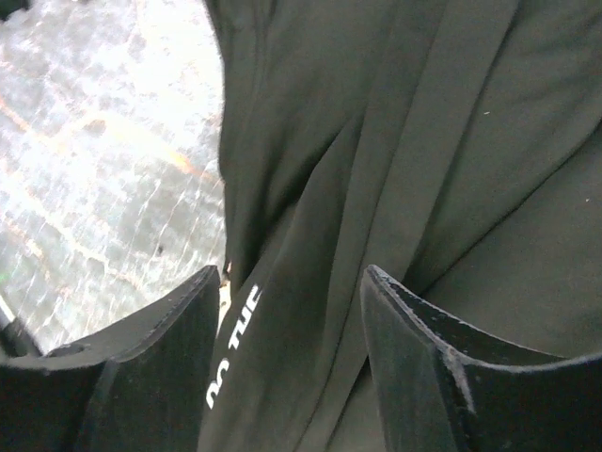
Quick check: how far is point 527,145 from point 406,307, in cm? around 12.8 cm
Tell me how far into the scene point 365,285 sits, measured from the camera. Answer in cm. around 14.1 cm
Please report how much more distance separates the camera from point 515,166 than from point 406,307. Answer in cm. around 8.4 cm
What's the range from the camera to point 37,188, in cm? around 27.6 cm
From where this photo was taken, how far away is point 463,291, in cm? around 19.1 cm
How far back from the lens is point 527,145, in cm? around 18.6 cm
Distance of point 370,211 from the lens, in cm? around 18.5 cm
